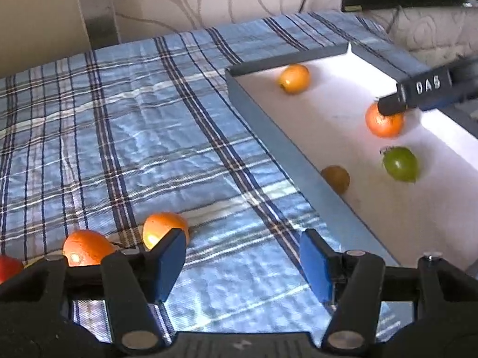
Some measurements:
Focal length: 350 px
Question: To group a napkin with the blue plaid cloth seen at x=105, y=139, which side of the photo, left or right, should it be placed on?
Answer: left

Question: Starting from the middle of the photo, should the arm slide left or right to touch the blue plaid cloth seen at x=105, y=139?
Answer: left

